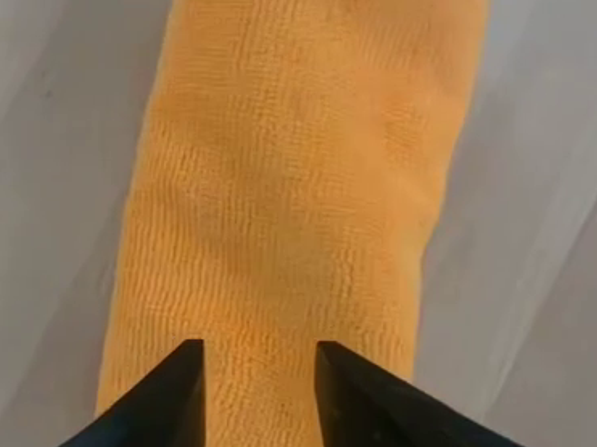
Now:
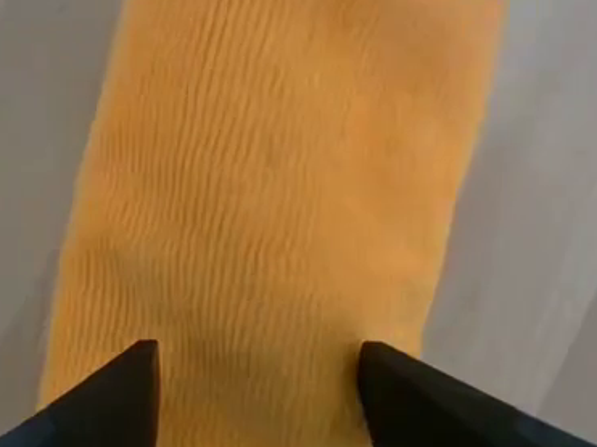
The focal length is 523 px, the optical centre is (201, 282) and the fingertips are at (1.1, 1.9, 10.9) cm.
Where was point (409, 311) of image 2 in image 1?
[414, 236]
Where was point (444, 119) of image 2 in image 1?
[442, 82]
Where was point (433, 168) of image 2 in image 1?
[433, 123]
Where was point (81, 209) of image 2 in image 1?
[144, 163]
